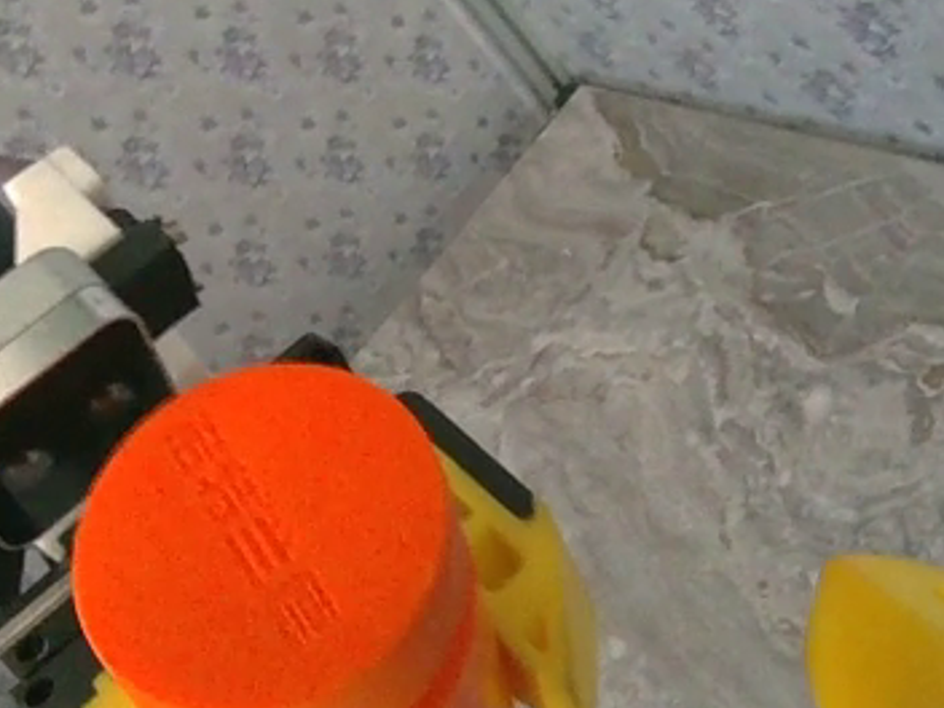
the orange cap at pixel (x=261, y=540) left/right of gripper: left
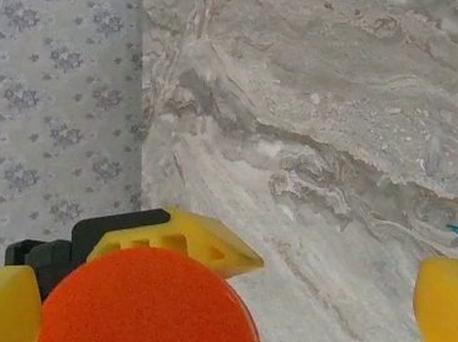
the round orange cap at pixel (x=142, y=332) left/right of gripper: left
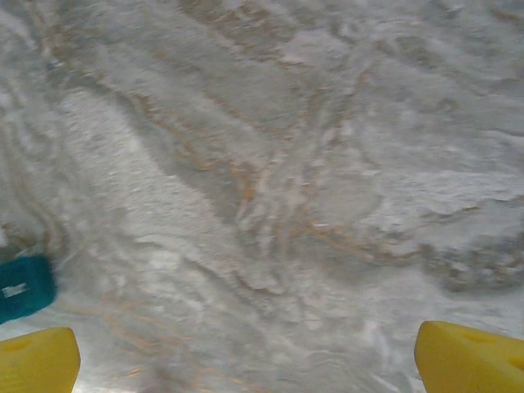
the strip at pixel (x=4, y=295) left/right of gripper: left
